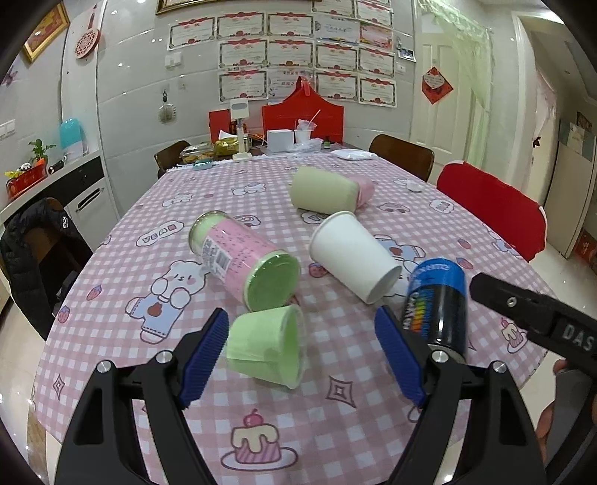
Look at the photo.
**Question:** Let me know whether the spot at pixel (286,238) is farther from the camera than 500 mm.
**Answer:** no

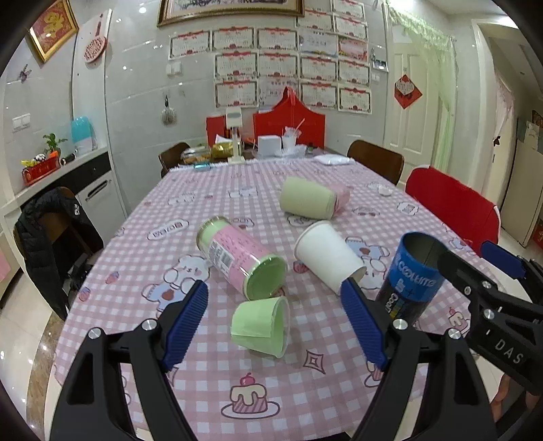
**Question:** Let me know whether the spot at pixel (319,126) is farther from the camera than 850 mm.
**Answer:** yes

